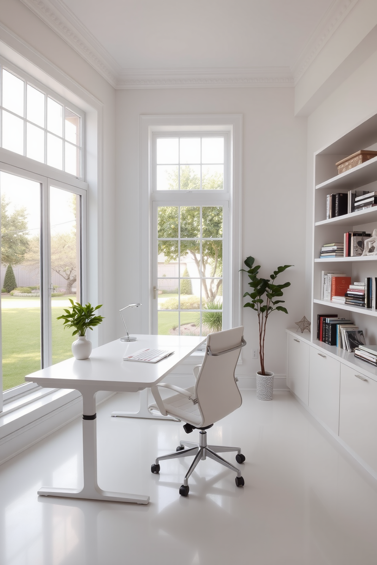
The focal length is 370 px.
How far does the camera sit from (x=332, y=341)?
10.7 ft

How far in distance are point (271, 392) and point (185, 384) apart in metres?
0.98

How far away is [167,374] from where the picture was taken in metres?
2.24

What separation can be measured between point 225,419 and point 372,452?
1.38 m

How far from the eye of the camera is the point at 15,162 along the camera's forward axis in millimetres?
2820

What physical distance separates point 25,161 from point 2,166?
0.27 m

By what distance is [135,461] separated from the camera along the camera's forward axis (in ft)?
8.71

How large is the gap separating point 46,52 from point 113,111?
127 cm

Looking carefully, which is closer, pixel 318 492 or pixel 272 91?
pixel 318 492

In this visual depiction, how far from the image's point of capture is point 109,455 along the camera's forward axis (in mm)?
2738

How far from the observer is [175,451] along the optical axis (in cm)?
278

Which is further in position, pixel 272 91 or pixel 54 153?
pixel 272 91

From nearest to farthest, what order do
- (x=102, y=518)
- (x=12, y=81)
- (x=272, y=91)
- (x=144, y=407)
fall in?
(x=102, y=518) → (x=12, y=81) → (x=144, y=407) → (x=272, y=91)

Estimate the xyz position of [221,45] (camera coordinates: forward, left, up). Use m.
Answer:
(3.63, -0.33, 2.32)

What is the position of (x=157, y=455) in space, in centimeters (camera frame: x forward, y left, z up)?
(274, 23, -128)

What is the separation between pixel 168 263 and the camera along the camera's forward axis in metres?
4.51

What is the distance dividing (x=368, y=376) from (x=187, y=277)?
98.2 inches

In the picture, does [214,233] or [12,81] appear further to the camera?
[214,233]

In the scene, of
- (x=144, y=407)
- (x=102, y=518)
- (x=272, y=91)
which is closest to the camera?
(x=102, y=518)

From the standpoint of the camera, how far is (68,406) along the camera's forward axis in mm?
3369

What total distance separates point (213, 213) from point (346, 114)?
1734 mm

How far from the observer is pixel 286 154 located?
13.9 ft

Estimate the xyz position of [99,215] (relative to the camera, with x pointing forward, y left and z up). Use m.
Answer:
(3.99, 0.96, 0.72)
